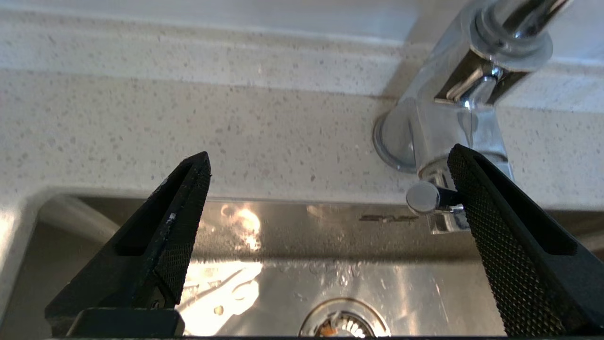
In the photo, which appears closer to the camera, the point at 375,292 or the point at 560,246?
the point at 560,246

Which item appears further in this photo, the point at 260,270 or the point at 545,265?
the point at 260,270

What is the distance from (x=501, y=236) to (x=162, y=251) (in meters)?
0.090

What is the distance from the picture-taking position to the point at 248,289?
0.359 metres

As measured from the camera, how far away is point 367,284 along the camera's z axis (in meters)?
0.379

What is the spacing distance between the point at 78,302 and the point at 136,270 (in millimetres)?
12

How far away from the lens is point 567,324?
62 mm

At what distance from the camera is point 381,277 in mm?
384

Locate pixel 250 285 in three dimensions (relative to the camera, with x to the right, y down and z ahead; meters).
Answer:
(-0.061, 0.133, 0.361)

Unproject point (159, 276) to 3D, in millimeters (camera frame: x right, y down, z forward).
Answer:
(-35, 26, 75)

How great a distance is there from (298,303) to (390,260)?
0.421 ft

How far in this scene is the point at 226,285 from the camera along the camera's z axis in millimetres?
358

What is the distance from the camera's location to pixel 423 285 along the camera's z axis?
15.17 inches

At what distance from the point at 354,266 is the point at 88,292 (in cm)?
35.4

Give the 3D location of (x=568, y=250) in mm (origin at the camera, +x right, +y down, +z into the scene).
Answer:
(65, 19, 74)

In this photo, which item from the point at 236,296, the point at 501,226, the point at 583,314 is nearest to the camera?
the point at 583,314

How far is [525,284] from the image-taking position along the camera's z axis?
73mm

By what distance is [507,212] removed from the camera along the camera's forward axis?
3.26 inches

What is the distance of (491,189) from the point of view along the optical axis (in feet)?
0.297

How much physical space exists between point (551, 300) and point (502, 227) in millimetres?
21

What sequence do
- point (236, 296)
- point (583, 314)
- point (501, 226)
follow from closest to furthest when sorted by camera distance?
point (583, 314), point (501, 226), point (236, 296)

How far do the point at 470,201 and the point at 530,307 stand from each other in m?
0.038

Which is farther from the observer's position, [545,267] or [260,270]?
[260,270]
